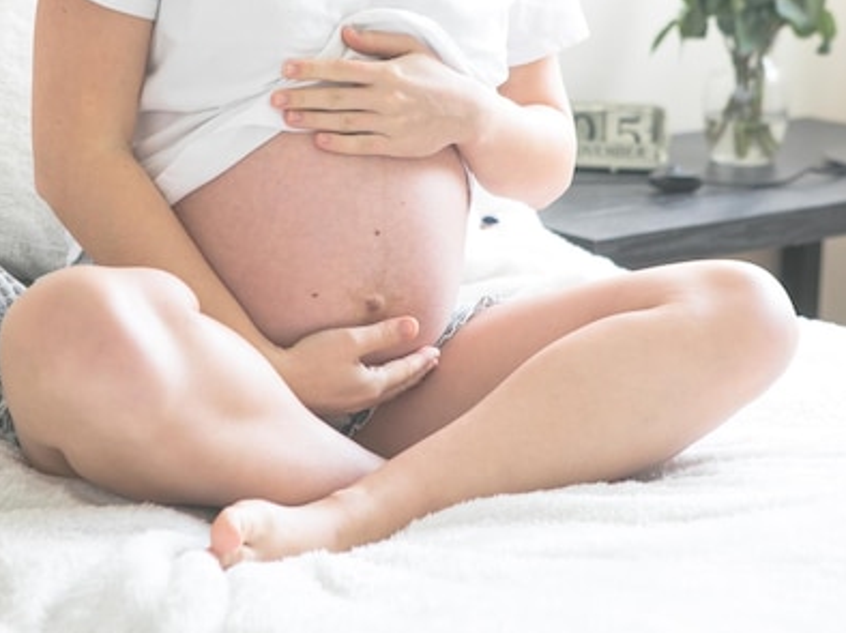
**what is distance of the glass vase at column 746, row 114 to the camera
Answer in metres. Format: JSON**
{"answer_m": 3.810}

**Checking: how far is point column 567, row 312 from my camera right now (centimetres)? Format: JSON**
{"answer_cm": 253.7}

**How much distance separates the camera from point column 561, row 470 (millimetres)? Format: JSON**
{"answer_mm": 2367}

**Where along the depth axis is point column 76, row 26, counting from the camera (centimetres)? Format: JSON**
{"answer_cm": 250.6}

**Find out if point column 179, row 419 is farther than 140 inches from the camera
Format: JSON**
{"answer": false}

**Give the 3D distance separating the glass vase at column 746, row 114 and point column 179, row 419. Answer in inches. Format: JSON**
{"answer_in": 67.7}

